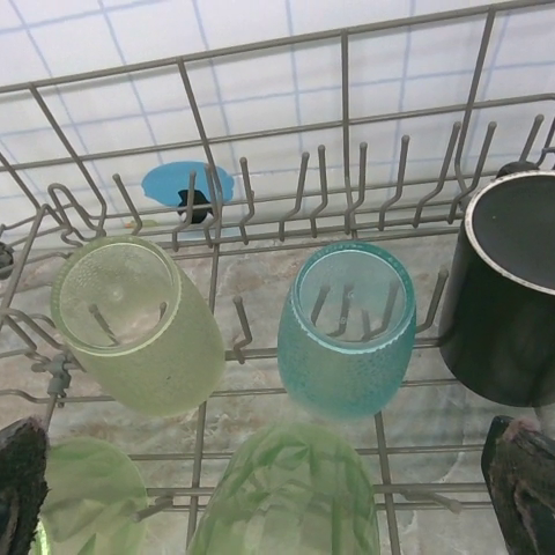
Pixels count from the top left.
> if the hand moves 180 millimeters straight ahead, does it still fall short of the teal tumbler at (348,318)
nope
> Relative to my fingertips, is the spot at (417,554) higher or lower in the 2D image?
In the 2D image, the spot at (417,554) appears lower than the fingertips.
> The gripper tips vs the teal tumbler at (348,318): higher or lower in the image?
The gripper tips are lower in the image.
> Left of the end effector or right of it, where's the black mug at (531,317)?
To line up with the black mug at (531,317), the gripper must shift right.
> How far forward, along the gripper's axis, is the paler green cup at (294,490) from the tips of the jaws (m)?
In the gripper's forward direction, the gap from the tips to the paler green cup at (294,490) measures 0.060 meters.
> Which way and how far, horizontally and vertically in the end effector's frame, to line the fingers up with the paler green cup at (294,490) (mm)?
In the gripper's own frame, pointing the fingers straight at the paler green cup at (294,490) calls for a shift of 14 millimeters to the right and 89 millimeters down.
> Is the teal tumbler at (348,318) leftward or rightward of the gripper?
For alignment with the teal tumbler at (348,318), the direction of travel is right.
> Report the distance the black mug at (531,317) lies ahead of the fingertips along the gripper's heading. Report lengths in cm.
Looking down the gripper's axis, the fingertips are behind the black mug at (531,317) by 9.0 centimeters.
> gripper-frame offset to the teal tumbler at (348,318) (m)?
The hand-frame displacement from the fingertips to the teal tumbler at (348,318) is 0.037 meters to the right, 0.028 meters down and 0.097 meters forward.
